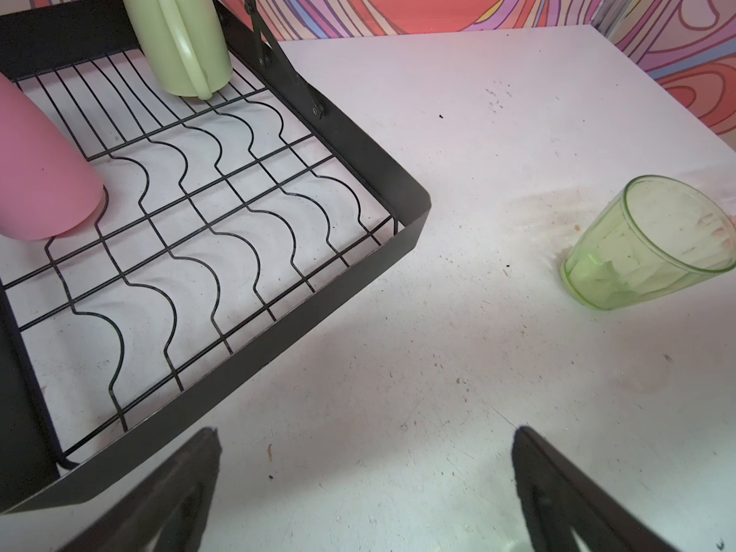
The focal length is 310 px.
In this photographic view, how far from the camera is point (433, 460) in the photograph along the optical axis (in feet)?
0.73

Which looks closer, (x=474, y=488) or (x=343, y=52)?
(x=474, y=488)

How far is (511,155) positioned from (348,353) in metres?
0.30

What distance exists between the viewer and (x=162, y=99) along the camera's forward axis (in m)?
0.32

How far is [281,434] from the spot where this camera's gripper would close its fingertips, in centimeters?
14.8

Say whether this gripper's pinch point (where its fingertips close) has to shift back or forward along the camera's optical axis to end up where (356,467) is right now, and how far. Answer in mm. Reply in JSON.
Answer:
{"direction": "forward", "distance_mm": 120}

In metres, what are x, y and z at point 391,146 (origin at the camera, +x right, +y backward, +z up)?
(0.028, -0.365, 0.144)

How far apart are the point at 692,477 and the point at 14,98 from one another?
0.53 metres

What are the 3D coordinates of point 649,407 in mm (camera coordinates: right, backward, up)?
(230, -255, -101)

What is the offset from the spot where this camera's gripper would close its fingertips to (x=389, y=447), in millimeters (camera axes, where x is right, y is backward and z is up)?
(17, -128, -65)

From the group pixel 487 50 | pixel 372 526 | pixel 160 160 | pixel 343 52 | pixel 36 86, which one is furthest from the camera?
pixel 487 50

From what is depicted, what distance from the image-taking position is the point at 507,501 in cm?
21.5

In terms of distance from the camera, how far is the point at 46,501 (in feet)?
0.47

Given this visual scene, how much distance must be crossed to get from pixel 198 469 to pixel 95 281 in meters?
0.22

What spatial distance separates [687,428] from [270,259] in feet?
1.17

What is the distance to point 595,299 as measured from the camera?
276 mm

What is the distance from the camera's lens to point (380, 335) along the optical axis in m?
0.26

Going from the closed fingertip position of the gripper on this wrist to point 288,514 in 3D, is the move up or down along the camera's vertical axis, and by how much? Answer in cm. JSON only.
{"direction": "down", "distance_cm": 9.3}

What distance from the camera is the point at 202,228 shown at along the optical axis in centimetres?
25.2

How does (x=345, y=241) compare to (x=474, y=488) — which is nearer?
(x=474, y=488)

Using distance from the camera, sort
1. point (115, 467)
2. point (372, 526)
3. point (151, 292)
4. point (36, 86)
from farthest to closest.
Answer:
1. point (36, 86)
2. point (151, 292)
3. point (372, 526)
4. point (115, 467)

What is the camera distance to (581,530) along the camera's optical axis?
67mm

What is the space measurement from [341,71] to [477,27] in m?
0.31

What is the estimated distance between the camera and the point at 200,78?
287 mm

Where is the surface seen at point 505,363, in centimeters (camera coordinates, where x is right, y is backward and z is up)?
(11.5, -25.9, -6.8)

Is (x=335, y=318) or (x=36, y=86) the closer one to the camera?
(x=335, y=318)

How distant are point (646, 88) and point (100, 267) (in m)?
0.74
